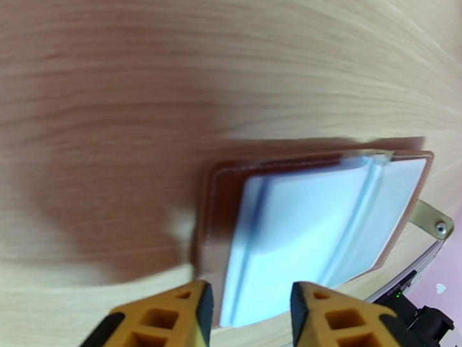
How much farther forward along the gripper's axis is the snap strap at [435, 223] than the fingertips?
Estimated 6.2 centimetres.
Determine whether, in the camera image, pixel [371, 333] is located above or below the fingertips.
Pixel [371, 333] appears below the fingertips in the camera image.
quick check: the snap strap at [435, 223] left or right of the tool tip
For the snap strap at [435, 223], it's right.
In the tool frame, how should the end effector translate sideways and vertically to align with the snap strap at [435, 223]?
Move 14.4 centimetres right and 3.3 centimetres down.
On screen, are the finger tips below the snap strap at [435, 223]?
Yes.
